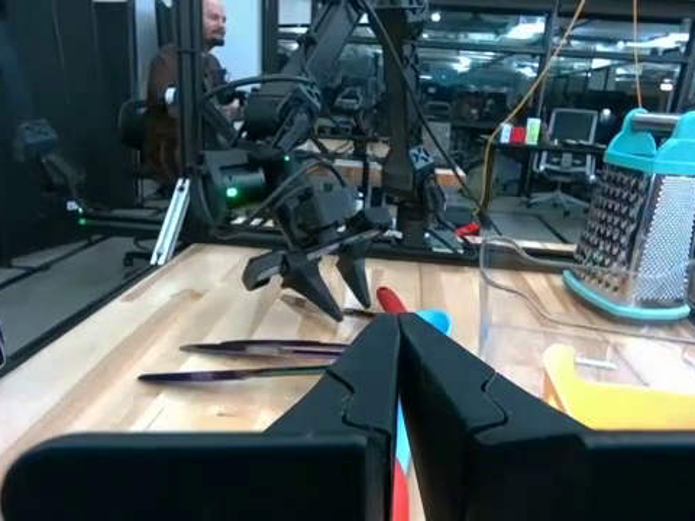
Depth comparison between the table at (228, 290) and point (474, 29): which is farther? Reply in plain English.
Given the table at (228, 290) and point (474, 29), the farther one from the lens is point (474, 29).
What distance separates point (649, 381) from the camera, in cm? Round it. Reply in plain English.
From the lens, point (649, 381) is about 46 cm away.
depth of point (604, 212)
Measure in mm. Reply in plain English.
Relative to the camera, point (604, 212) sits at a depth of 611 mm.
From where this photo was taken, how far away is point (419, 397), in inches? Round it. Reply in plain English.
The estimated depth of point (419, 397) from the camera is 3 in.
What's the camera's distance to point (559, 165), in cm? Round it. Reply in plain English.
The z-distance from the camera to point (559, 165) is 396 cm.
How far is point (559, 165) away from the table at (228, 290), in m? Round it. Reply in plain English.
The direct distance between point (559, 165) and the table at (228, 290) works out to 3.97 m.
